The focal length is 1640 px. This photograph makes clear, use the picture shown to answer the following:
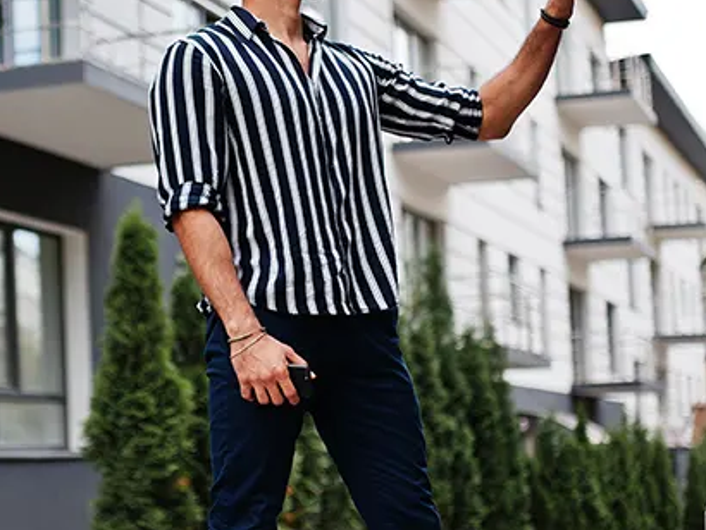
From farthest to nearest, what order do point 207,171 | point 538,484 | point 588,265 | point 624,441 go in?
point 588,265 → point 624,441 → point 538,484 → point 207,171

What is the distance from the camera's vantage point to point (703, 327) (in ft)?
143

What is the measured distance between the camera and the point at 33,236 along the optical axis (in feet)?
43.5

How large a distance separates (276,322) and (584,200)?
2775 centimetres

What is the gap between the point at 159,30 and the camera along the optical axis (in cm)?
1442

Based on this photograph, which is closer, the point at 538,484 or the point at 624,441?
the point at 538,484

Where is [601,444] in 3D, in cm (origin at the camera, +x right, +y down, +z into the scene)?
(268, 194, 1756)

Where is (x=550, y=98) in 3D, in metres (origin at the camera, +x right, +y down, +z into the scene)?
(3.45, -2.91, 28.47)

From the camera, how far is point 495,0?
84.2 feet

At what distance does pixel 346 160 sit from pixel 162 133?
16.1 inches

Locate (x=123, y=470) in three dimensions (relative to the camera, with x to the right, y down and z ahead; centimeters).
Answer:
(-123, 110, 891)

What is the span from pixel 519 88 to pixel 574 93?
25385mm

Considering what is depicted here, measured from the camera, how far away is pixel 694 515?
820 inches

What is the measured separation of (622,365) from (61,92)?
73.3 feet

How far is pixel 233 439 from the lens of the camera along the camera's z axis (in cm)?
351

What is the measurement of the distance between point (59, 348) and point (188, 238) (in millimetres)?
10276

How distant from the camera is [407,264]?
16173 mm

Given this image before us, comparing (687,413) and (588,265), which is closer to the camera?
(588,265)

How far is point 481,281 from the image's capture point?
23.5 m

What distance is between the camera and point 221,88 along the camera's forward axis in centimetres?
360

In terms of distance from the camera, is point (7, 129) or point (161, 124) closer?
point (161, 124)

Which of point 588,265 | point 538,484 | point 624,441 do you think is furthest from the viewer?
point 588,265

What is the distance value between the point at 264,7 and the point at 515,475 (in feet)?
35.1
